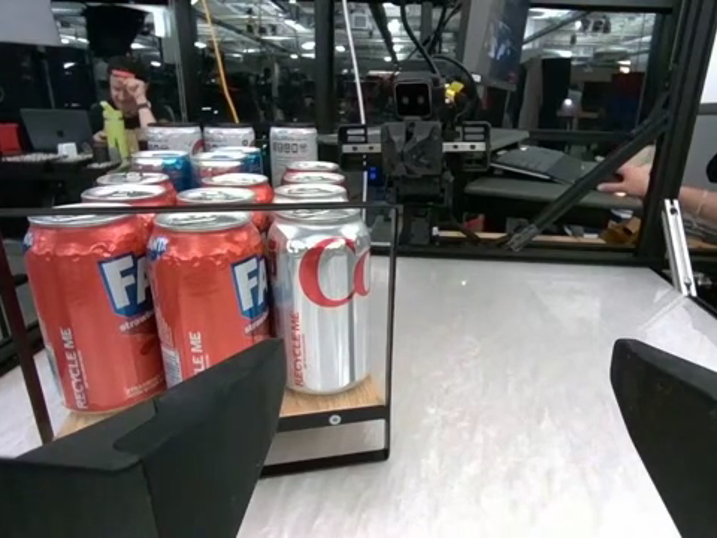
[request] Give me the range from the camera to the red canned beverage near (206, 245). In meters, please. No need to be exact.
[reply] 0.26 m
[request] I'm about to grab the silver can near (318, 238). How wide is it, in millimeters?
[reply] 59 mm
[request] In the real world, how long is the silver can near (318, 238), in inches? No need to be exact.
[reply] 5 in
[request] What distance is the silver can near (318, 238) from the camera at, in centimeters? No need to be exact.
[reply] 28 cm
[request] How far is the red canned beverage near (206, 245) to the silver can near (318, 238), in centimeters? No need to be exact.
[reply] 6 cm
